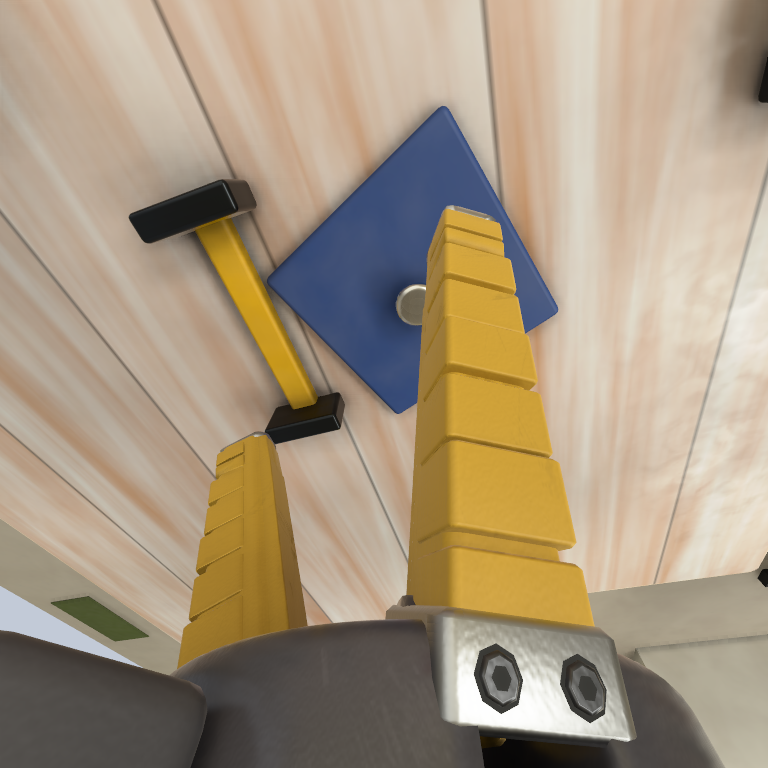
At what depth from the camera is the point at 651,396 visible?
0.830 feet

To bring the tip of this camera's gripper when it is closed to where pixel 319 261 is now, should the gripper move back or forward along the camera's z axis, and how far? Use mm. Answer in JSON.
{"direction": "forward", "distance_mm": 53}

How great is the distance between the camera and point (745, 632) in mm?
2272

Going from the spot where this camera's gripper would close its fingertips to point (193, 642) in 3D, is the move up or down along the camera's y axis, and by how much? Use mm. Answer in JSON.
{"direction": "down", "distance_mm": 48}

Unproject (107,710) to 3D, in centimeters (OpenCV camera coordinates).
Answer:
(-2.3, 2.7, 2.6)

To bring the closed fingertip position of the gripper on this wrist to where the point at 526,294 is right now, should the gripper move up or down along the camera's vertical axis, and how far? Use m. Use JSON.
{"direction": "up", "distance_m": 0.068}

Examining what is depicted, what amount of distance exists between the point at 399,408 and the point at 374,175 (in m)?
0.15

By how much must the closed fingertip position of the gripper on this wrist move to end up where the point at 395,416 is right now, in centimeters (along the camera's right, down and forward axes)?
(0.3, 1.5, 12.4)

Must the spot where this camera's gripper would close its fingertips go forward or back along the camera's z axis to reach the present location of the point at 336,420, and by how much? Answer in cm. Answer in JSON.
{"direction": "forward", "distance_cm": 8.8}

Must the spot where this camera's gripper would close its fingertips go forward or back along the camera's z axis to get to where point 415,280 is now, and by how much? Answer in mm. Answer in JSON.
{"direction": "forward", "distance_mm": 59}

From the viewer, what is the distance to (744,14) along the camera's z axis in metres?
0.14

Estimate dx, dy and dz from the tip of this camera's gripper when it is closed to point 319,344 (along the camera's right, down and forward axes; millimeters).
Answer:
(-52, -39, 91)

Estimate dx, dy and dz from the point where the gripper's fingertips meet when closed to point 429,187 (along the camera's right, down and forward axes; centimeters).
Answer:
(1.8, -11.7, 3.3)

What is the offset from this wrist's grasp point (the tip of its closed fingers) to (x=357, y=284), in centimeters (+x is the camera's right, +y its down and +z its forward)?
(-2.3, -7.3, 6.0)

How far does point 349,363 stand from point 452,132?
0.470 ft

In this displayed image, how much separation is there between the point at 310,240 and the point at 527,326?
0.485 feet

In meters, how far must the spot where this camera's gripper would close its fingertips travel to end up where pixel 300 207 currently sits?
0.13

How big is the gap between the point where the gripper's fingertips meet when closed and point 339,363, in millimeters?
110

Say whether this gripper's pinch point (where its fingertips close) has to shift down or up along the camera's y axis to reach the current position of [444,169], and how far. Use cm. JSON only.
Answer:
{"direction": "up", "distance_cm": 12.4}

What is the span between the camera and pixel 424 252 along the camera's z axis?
0.19 meters
